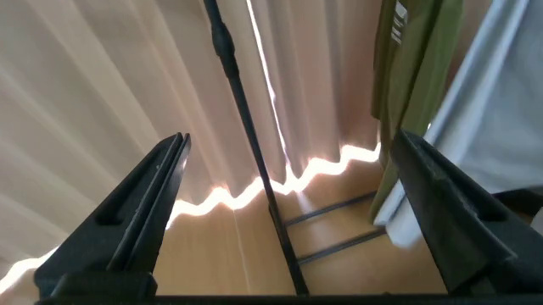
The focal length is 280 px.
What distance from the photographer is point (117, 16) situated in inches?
23.57

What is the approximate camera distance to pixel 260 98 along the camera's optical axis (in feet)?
2.677

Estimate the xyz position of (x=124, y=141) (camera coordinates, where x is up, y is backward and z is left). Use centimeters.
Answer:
(3.6, -82.8, 44.3)

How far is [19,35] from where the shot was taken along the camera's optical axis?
0.575 m

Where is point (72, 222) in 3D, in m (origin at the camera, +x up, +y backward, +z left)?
(-0.261, -1.035, 0.754)

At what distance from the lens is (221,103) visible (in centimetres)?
81.9

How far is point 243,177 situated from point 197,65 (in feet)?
1.617

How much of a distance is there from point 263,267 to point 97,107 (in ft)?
2.408

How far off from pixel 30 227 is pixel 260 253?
0.855 m

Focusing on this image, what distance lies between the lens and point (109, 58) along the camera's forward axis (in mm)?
651

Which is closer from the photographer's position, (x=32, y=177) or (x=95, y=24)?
(x=95, y=24)

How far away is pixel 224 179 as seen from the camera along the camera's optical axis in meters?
1.044

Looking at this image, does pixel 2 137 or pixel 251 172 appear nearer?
pixel 2 137

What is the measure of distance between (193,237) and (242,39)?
2.580ft

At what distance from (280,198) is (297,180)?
10.3 centimetres

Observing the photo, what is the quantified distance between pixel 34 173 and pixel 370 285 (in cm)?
111.6

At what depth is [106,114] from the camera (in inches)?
29.52

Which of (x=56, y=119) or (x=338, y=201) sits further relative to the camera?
(x=338, y=201)

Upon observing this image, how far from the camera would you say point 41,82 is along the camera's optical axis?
0.649 metres

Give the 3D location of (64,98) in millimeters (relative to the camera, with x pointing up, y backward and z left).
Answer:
(141, -691, 523)

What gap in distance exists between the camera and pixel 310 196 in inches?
43.35
